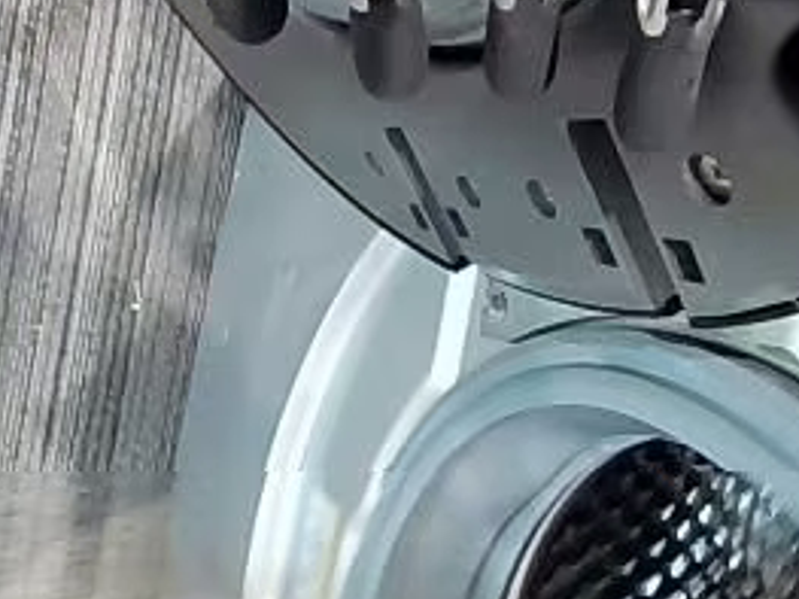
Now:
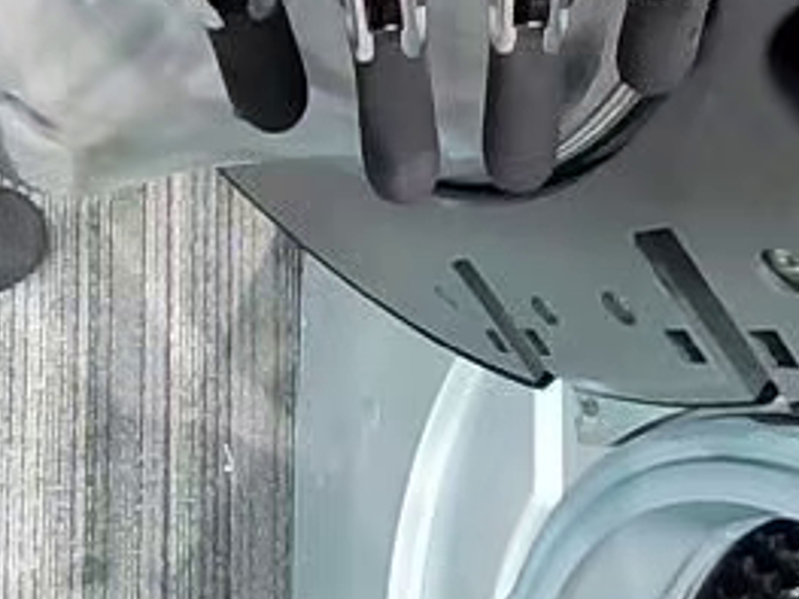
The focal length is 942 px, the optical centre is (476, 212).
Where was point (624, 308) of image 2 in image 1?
[546, 199]
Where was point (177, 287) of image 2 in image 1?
[111, 113]
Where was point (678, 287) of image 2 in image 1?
[603, 185]
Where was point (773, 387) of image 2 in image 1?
[677, 301]
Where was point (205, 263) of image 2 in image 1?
[143, 94]
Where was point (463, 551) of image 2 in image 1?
[353, 419]
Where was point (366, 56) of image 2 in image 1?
moved
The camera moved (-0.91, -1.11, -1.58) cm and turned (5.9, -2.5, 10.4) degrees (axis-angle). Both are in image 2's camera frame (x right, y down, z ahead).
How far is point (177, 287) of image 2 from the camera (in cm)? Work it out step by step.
In image 1: (111, 113)
Lens distortion: small
Corrected for the turn = (111, 113) rotated by (-5.9, 2.5, -10.4) degrees = (155, 273)
Disparity in x = 155 - 177 = -22 px
Pixels from centre = 155 - 476 = -321 px
Depth = (focal length · move right - pixels from centre · move ahead) / disparity = (942 · (-0.91) - (-321) · (-1.58)) / (-22) = (-857.22 - 507.18) / (-22) = -1364.4 / (-22) = 62.0 cm
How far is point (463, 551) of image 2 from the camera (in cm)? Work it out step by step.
In image 1: (353, 419)
Lens distortion: small
Corrected for the turn = (353, 419) rotated by (-5.9, 2.5, -10.4) degrees = (441, 538)
Disparity in x = 441 - 463 = -22 px
Pixels from centre = 441 - 476 = -35 px
Depth = (focal length · move right - pixels from centre · move ahead) / disparity = (942 · (-0.91) - (-35) · (-1.58)) / (-22) = (-857.22 - 55.3) / (-22) = -912.52 / (-22) = 41.5 cm
